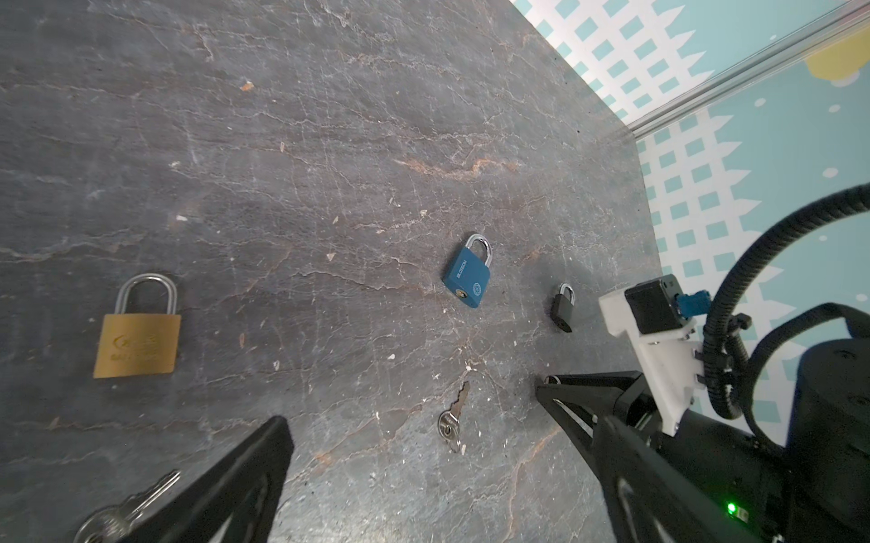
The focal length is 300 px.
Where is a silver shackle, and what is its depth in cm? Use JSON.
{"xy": [140, 278], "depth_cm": 14.0}
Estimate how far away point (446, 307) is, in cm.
25.0
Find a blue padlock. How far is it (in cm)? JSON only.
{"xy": [466, 279], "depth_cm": 25.2}
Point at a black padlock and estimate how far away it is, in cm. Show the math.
Pixel: (563, 304)
Opposite edges: (560, 329), (564, 283)
Apparent span = sqrt((564 - 560)**2 + (329 - 283)**2) = 46 px
Actual span ~ 5.1 cm
Distance = focal length * actual span / apparent span = 300 * 5.1 / 46 = 33.3 cm
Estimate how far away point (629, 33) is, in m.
0.545
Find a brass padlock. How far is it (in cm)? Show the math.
Pixel: (140, 336)
Opposite edges: (133, 374), (147, 273)
Apparent span = sqrt((147 - 133)**2 + (374 - 273)**2) = 102 px
Actual span ~ 4.3 cm
Distance = focal length * actual span / apparent span = 300 * 4.3 / 102 = 12.6 cm
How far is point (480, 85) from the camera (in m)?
0.354
